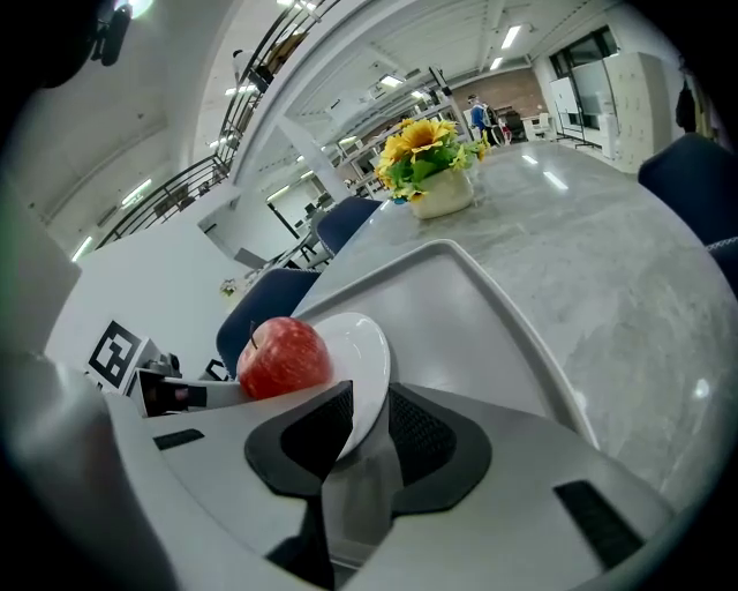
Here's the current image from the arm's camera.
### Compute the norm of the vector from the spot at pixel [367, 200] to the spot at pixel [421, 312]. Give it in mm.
Roughly 710 mm.

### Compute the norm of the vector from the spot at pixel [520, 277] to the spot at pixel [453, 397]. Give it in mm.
Roughly 139 mm.

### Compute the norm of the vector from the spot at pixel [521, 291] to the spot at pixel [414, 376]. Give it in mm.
Roughly 122 mm.

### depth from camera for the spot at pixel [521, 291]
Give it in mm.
The camera is 127 mm from the spot at pixel [521, 291].

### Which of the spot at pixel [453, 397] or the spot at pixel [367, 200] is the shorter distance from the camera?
The spot at pixel [453, 397], by the look of it.

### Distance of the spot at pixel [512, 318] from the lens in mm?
About 95 mm.

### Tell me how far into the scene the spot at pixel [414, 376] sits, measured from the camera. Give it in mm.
Depth: 125 mm.

